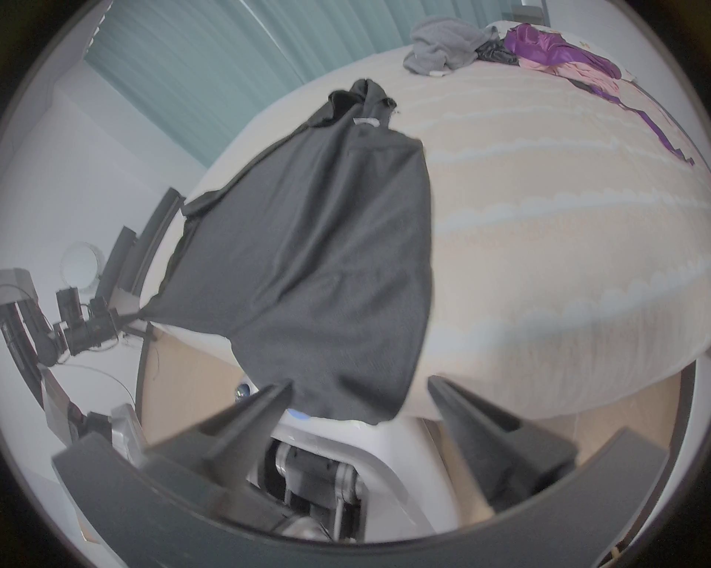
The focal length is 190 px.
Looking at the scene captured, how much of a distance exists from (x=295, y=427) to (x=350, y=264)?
336 mm

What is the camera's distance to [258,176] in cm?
29.3

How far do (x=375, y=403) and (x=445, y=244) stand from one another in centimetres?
11.0

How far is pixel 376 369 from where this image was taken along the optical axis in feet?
0.36

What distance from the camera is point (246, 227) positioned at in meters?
0.23

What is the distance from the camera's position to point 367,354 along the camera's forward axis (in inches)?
4.51

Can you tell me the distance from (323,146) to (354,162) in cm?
8.3

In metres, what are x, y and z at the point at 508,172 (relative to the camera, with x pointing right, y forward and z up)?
(0.123, 0.114, 0.090)

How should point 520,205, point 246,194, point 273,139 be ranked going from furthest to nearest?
point 273,139 → point 246,194 → point 520,205

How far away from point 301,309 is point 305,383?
5.6 cm

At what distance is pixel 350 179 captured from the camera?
0.17 metres

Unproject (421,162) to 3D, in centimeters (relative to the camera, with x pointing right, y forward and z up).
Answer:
(6.0, 15.2, 11.2)

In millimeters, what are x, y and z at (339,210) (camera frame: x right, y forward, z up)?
(-14, 162, 64)

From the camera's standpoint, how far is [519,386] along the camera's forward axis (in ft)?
0.24

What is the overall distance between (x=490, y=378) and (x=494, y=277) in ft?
0.18

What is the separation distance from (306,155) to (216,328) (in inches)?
10.25

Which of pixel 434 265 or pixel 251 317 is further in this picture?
pixel 251 317

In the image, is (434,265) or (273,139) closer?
(434,265)

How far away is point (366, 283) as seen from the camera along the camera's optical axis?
0.424ft

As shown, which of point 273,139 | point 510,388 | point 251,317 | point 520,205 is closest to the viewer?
point 510,388

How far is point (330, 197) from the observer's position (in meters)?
0.17

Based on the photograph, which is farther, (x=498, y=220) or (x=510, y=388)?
(x=498, y=220)

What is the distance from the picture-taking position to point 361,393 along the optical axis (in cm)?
11.0
